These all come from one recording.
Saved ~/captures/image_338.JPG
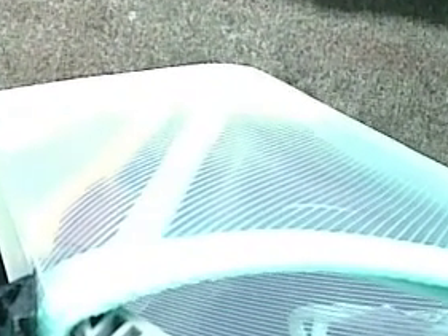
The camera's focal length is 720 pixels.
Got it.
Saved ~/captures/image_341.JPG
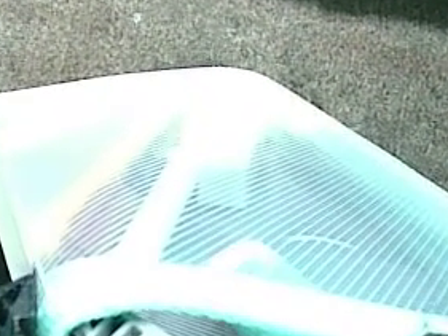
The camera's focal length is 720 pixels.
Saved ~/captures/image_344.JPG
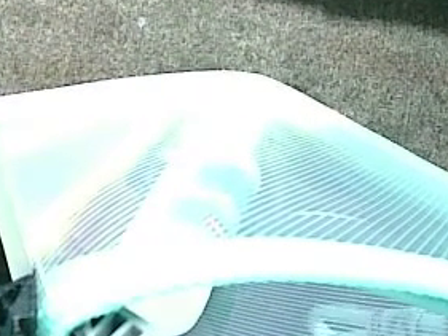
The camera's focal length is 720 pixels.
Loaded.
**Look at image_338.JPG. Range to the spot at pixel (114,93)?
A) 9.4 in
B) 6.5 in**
A)

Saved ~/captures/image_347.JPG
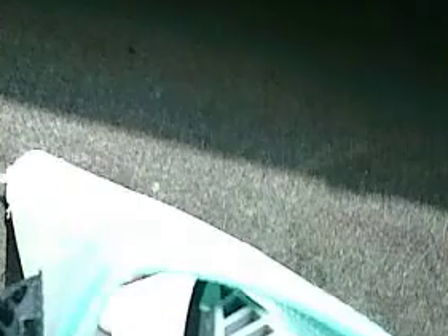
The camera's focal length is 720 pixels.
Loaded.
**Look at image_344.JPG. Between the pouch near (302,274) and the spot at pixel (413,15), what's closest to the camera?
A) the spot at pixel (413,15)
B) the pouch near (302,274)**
B)

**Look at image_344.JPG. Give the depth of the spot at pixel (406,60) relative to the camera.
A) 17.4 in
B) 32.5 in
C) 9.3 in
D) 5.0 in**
C)

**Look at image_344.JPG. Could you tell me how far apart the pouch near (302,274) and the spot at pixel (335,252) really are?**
0.3 in

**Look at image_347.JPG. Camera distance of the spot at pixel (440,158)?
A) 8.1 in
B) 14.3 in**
B)

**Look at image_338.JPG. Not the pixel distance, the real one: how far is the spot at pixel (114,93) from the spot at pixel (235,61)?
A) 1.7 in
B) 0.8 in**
A)

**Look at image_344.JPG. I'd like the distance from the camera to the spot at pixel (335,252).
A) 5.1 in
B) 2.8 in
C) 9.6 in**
A)

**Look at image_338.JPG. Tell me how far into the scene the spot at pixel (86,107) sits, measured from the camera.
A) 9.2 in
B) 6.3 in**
A)

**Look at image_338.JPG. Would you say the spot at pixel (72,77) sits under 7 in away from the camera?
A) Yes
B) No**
B)

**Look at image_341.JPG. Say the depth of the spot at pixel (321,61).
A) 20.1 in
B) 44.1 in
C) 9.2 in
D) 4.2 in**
C)

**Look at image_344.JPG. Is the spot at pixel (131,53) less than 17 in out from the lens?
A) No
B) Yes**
B)

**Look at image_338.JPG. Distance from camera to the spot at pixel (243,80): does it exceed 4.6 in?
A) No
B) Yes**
B)

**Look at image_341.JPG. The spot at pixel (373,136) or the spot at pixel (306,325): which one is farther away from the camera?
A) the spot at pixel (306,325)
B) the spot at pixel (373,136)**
B)

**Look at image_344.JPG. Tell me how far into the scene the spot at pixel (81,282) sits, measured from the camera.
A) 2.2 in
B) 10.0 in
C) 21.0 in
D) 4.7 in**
D)

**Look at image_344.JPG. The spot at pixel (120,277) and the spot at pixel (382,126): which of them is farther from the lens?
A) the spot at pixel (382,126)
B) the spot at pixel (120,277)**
A)

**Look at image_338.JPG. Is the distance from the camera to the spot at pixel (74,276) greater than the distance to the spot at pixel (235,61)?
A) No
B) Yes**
A)

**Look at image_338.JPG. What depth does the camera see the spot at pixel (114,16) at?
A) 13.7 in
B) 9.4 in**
B)

